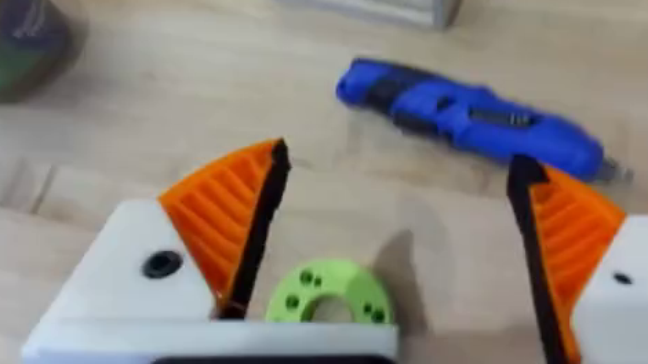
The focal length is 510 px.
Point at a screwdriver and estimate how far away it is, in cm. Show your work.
Position in the image: (472, 123)
Opposite edges: (343, 75), (621, 168)
Size in pixels = sqrt((621 - 343)^2 + (168 - 75)^2) = 293 px
Physical size: about 22.0 cm
Depth = focal length * physical size / size in pixels = 510 * 22.0 / 293 = 38.3 cm
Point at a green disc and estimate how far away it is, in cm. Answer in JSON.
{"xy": [330, 291], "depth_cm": 34.3}
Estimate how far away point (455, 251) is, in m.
0.362
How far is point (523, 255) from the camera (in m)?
0.355
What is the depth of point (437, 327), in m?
0.343
